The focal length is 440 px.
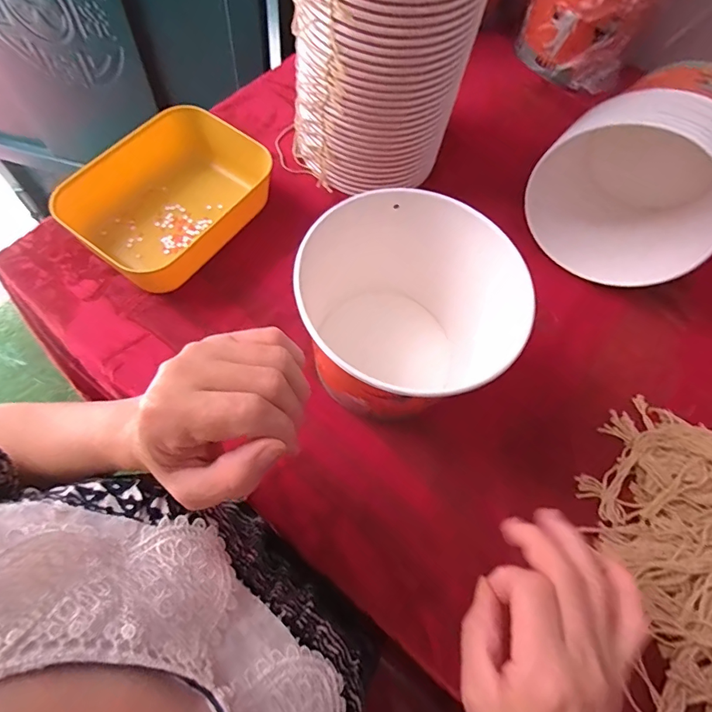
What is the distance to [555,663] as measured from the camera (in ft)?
0.751

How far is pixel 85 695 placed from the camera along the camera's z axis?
0.174 meters

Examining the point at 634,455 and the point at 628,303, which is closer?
the point at 634,455

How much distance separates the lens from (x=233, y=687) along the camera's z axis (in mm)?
215

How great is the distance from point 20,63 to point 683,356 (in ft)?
3.666

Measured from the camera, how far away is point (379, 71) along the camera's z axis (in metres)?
0.376

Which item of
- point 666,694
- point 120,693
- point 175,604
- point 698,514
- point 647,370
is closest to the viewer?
point 120,693

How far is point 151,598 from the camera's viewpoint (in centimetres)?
21.9

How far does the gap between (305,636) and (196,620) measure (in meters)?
0.076

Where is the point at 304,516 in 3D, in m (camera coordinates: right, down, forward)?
(-0.042, 0.128, 0.360)

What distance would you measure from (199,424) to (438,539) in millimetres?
234

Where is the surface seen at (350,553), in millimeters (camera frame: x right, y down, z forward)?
(-6, 155, 355)

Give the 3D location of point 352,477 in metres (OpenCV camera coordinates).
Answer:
(-0.004, 0.101, 0.374)

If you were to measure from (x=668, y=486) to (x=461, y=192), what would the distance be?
0.342m

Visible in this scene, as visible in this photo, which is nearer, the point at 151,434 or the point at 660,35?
the point at 151,434

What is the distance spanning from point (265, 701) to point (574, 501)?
0.284 meters

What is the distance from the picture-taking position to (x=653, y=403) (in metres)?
0.437

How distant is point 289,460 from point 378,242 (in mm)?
197

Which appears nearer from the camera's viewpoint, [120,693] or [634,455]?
[120,693]

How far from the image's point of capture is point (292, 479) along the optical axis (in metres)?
0.364

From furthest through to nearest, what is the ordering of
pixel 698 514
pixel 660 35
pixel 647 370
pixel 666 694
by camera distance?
1. pixel 660 35
2. pixel 647 370
3. pixel 698 514
4. pixel 666 694

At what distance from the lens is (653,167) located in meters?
0.484

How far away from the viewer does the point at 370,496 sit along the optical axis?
371mm
